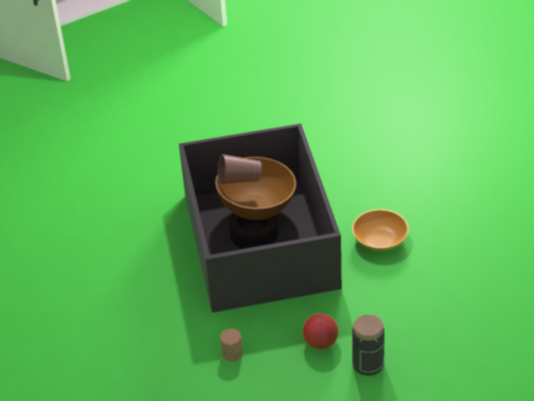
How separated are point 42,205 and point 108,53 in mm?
633

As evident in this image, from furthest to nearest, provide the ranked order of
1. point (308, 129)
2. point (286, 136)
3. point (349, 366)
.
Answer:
point (308, 129), point (286, 136), point (349, 366)

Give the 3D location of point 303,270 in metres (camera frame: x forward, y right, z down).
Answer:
(2.841, 0.080, 0.154)

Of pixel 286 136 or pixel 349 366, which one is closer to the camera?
pixel 349 366

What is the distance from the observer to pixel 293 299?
2.89 metres

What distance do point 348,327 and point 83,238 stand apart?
69.4 centimetres

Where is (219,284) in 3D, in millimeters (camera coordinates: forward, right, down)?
(2818, -105, 184)

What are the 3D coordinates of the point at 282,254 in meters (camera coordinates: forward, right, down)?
(2.795, 0.034, 0.117)

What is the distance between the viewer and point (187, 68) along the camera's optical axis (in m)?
3.55

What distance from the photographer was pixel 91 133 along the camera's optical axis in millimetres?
3364

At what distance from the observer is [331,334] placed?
2.74 metres

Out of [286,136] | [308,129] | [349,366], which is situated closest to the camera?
[349,366]

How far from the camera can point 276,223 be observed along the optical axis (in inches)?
118.22

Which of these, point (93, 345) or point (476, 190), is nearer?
point (93, 345)

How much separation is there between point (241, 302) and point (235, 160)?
333 mm

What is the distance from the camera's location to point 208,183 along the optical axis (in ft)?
10.30

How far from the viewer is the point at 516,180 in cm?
314.6

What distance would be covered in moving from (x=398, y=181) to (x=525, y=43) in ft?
2.22

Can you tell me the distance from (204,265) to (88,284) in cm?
29.5

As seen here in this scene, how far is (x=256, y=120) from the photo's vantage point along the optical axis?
336.8 centimetres

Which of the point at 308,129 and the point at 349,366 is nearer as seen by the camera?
the point at 349,366

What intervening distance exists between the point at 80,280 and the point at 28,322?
162 mm

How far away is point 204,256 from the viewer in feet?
9.09
